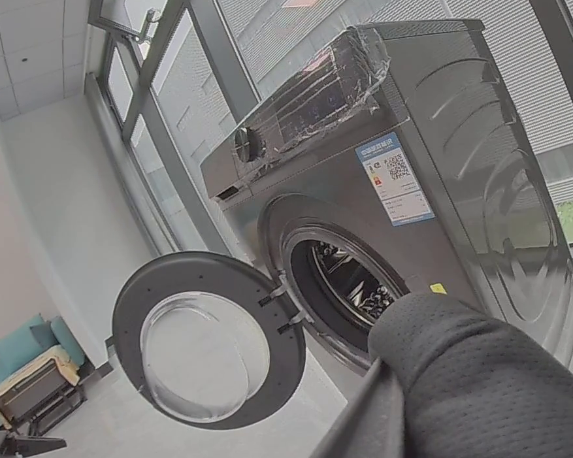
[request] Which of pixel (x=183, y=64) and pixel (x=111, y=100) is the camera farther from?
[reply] Pixel (x=111, y=100).
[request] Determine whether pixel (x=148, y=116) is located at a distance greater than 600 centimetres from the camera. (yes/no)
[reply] No.
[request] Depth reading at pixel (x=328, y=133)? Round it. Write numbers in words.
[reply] Forty-two centimetres.
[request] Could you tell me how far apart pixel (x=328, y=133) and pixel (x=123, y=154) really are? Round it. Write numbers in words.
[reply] Four hundred twenty-eight centimetres.
